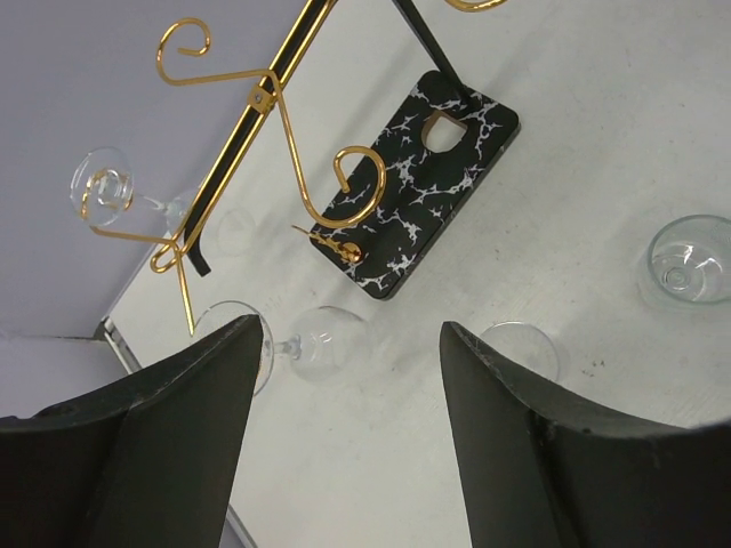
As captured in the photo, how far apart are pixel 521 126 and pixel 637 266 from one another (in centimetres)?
19.6

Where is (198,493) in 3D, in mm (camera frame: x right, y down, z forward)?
(-36, 47, 98)

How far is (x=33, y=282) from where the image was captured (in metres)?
0.629

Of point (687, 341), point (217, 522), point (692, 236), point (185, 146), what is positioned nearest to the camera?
point (217, 522)

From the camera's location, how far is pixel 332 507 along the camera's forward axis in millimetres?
529

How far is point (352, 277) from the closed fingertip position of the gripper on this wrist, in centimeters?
39.5

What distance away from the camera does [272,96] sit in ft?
1.011

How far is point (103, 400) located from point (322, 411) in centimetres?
49.4

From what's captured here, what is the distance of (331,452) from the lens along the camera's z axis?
54.0cm

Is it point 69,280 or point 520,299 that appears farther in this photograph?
point 69,280

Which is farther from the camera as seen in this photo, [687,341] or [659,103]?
[659,103]

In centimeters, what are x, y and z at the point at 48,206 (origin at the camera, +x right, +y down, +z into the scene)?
(-41.0, -9.5, 57.8)

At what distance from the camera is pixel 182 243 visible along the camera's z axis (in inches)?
13.97

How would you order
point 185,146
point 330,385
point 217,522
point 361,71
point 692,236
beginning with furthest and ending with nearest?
point 185,146 > point 361,71 > point 330,385 > point 692,236 > point 217,522

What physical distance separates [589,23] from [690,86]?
0.127 m

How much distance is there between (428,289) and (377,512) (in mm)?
260

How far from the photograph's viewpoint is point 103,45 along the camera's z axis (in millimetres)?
505

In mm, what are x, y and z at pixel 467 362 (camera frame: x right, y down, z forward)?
(26, 20, 110)

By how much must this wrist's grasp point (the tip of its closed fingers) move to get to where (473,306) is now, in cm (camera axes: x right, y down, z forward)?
(12.6, 1.3, 34.5)

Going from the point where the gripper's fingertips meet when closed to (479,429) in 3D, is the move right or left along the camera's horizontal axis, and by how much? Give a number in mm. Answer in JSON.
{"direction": "right", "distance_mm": 30}

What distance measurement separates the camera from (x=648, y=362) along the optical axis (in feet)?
1.368

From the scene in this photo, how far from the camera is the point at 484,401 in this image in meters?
0.094

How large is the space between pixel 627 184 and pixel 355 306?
0.323 metres

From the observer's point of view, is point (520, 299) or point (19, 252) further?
point (19, 252)

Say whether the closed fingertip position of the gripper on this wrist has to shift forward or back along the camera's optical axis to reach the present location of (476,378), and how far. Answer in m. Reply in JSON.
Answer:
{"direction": "back", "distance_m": 0.049}

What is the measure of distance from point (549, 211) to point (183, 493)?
0.466m

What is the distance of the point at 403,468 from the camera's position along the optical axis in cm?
50.0
